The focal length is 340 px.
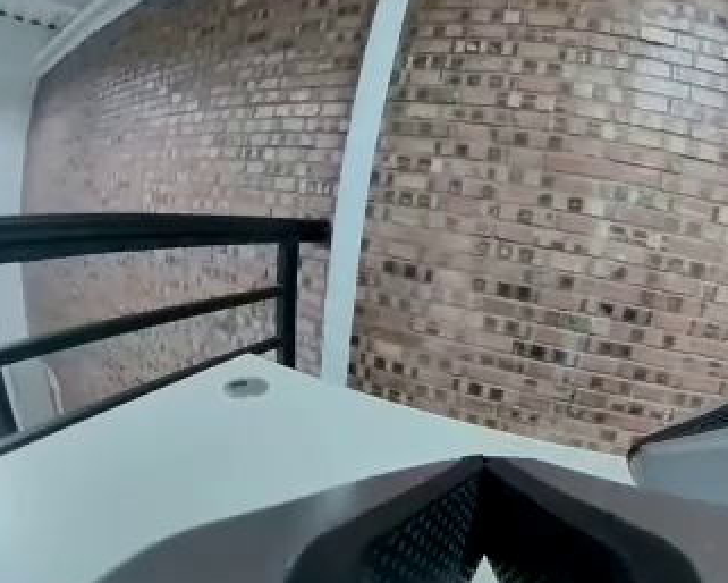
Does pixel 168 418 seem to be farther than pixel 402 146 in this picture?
No

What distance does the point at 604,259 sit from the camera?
82.9 centimetres

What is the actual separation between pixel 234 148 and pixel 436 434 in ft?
4.97

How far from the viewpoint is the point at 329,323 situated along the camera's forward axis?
115.4 centimetres

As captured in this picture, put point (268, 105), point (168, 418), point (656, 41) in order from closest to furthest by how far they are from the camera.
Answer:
point (168, 418)
point (656, 41)
point (268, 105)

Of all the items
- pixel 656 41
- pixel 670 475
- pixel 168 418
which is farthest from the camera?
pixel 656 41

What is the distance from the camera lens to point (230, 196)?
155.3cm

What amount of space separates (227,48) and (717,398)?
247.3cm

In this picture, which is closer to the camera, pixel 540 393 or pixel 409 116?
pixel 540 393

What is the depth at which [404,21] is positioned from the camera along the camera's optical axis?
104.9 centimetres

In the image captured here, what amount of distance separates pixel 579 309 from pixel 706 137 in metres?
0.67

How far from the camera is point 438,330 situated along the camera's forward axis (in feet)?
3.71

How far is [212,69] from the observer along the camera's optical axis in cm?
156.5

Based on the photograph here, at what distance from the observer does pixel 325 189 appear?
4.235 ft

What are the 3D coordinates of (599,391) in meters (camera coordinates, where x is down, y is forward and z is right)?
(0.328, 0.879, 0.722)

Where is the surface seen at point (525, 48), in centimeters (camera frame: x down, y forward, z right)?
(-77.9, 86.1, 45.2)

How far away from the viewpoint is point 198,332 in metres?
1.81

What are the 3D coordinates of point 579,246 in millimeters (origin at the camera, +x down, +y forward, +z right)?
(-139, 863, 621)

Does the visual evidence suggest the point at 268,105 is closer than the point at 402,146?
No

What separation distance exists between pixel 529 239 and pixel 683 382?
27.07 inches

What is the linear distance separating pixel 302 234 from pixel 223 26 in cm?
128.9

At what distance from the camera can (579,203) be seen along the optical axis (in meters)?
0.85

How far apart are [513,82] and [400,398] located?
3.790 feet
